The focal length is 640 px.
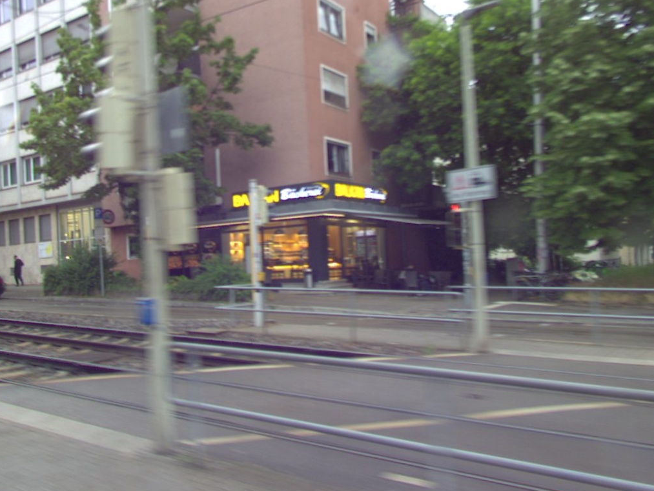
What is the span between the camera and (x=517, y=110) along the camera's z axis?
25.0 metres

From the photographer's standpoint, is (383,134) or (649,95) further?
(383,134)

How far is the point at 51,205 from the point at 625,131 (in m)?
26.4

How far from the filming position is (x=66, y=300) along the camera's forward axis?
25099mm

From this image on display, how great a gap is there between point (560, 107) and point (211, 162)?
521 inches

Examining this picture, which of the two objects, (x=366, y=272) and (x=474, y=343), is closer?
(x=474, y=343)

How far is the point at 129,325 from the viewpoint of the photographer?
1487 centimetres

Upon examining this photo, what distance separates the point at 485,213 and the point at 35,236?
77.1 ft

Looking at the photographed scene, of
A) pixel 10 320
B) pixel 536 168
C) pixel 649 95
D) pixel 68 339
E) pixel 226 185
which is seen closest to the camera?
pixel 68 339

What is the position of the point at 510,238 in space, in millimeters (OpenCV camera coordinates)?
(7700, -272, 28936)

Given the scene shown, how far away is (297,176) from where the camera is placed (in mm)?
24693

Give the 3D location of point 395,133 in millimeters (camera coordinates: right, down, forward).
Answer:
(2925, -4809, 29357)

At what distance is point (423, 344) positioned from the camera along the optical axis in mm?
11164

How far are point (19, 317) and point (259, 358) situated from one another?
9.59 meters

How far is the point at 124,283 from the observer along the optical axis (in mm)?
24155

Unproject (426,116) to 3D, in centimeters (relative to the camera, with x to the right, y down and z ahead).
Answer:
(408, -525, 2805)

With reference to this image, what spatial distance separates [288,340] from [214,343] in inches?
56.1

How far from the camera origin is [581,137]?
18.1 metres

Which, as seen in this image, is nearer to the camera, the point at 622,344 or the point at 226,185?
the point at 622,344

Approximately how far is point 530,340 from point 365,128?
18269mm

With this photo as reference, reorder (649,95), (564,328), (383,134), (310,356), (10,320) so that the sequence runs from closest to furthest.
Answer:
(310,356), (564,328), (10,320), (649,95), (383,134)

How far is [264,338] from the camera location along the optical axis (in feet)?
40.6

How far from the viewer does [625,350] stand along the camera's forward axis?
10.5m
